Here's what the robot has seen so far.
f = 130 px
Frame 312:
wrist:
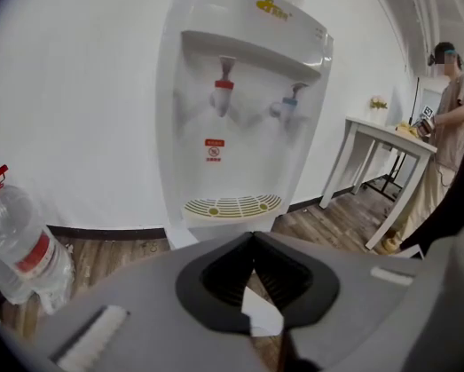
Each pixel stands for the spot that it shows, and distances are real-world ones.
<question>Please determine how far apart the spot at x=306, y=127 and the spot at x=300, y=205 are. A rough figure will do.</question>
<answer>Best guess: 84 centimeters.</answer>
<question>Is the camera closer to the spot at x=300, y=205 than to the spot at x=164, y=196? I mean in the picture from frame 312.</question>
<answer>no</answer>
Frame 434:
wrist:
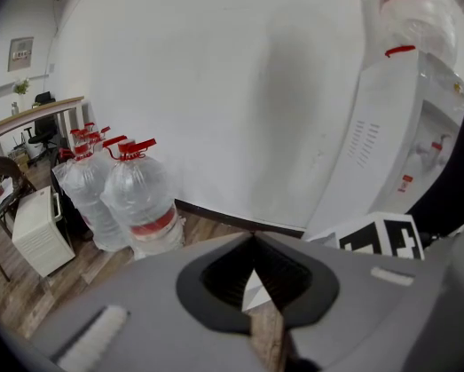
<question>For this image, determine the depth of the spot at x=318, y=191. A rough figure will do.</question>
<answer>It's 51 centimeters away.</answer>
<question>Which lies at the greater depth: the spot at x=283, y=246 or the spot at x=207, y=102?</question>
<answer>The spot at x=207, y=102 is further.</answer>
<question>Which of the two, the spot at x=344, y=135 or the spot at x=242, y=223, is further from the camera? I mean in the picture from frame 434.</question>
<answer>The spot at x=242, y=223, by depth.</answer>
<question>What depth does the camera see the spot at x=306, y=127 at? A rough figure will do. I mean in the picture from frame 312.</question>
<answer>23 centimeters, roughly.</answer>
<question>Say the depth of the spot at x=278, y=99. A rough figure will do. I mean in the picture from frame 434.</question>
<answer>Estimated at 38 centimeters.</answer>
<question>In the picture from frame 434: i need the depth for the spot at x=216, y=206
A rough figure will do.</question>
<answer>Its depth is about 75 centimeters.</answer>
